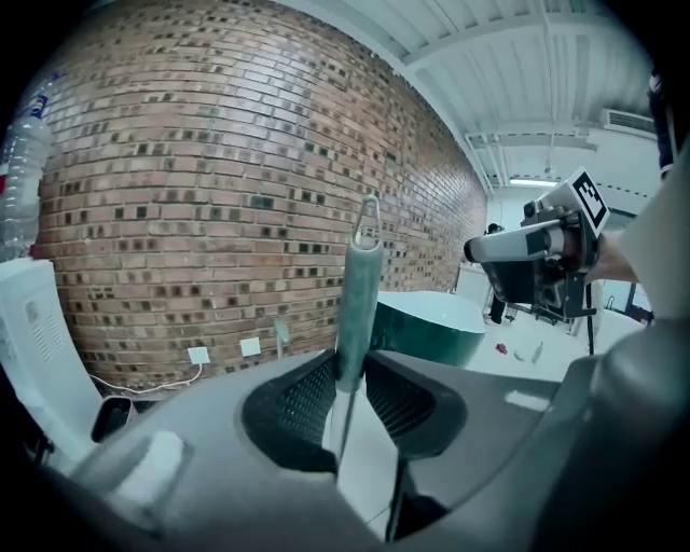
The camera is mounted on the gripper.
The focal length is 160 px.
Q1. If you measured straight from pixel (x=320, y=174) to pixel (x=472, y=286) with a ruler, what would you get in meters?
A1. 2.506

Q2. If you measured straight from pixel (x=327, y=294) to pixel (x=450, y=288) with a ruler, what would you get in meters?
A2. 2.022

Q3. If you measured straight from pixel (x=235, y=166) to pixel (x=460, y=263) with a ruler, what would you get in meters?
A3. 2.809

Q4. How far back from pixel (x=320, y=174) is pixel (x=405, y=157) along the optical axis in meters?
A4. 0.331

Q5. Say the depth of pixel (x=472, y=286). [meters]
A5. 2.092

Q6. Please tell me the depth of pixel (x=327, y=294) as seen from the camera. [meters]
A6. 0.887

